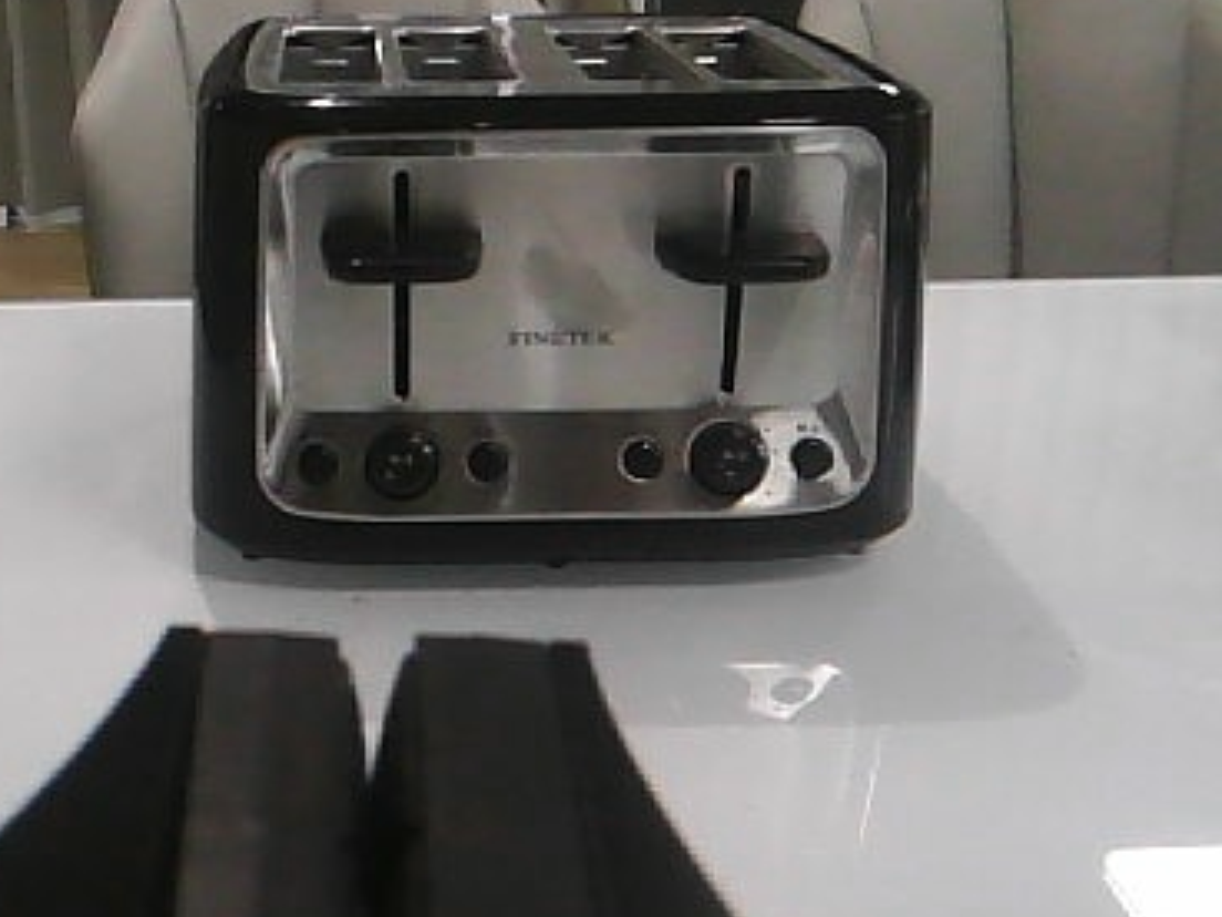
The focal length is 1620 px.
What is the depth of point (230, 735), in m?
0.10
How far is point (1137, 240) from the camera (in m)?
1.47
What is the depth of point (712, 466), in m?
0.58
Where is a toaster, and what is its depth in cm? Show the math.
Pixel: (549, 280)
Edges: (194, 284), (921, 284)
Apparent size = 921 - 194 = 727 px
Real size ≈ 25.4 cm
Distance = focal length * real size / apparent size = 1620 * 25.4 / 727 = 56.6 cm
